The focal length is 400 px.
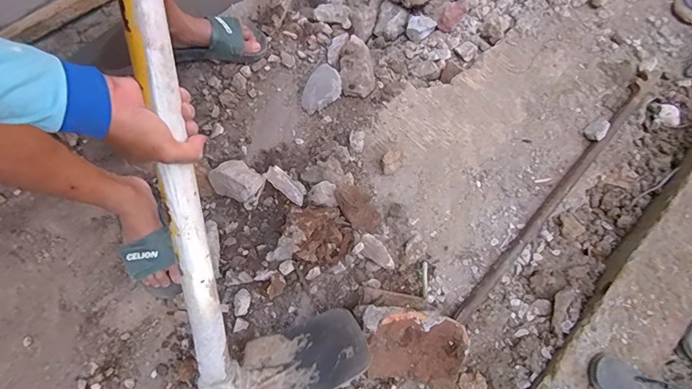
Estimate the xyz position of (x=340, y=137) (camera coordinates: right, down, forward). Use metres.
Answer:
(-0.013, -0.128, 0.886)

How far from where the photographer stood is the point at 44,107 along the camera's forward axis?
0.338 meters

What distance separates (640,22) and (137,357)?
137.9 cm

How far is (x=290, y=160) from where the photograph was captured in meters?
0.864

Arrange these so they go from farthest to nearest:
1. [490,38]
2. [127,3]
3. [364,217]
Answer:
[490,38] > [364,217] > [127,3]

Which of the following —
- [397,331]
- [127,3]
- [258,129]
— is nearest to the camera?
[127,3]

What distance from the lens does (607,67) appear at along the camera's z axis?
958 mm

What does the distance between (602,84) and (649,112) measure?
0.125 metres

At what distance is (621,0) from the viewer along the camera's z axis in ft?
3.363

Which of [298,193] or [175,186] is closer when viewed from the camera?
[175,186]

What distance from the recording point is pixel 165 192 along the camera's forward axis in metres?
0.459

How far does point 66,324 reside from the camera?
77.4cm

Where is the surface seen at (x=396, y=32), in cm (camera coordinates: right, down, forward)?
(14.0, -44.7, 108.7)

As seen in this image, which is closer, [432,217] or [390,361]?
[390,361]

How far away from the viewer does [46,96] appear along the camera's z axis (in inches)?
13.33

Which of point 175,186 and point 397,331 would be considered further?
point 397,331

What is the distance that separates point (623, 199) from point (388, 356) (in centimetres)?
60.8

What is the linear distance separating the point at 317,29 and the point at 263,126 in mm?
281

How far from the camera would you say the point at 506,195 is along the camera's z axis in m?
0.853

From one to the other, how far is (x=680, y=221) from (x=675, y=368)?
26.6cm

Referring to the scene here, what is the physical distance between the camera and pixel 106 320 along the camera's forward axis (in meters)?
0.779

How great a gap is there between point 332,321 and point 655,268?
1.955 ft

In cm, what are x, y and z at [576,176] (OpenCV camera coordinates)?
(49.5, -3.8, 84.7)
